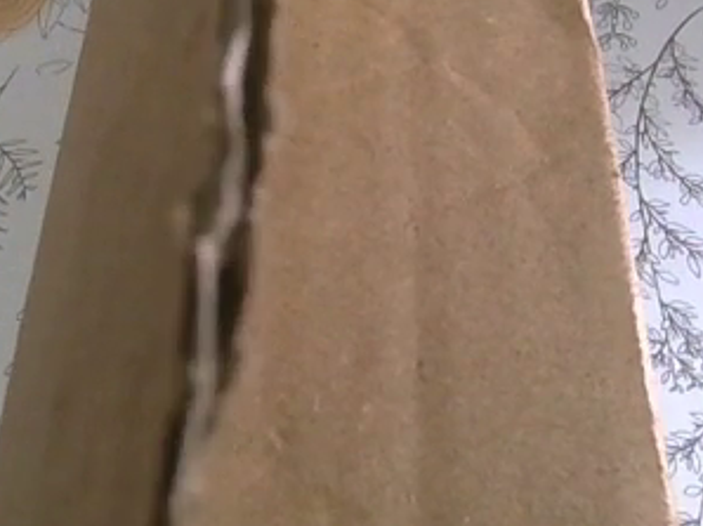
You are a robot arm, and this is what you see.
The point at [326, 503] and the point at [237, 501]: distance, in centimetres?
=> 0.7
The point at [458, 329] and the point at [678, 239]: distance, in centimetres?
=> 22.3
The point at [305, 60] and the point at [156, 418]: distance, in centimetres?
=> 4.0
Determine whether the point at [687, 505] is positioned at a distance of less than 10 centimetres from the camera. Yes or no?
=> no
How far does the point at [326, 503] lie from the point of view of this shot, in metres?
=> 0.071
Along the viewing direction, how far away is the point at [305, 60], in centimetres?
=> 9.3
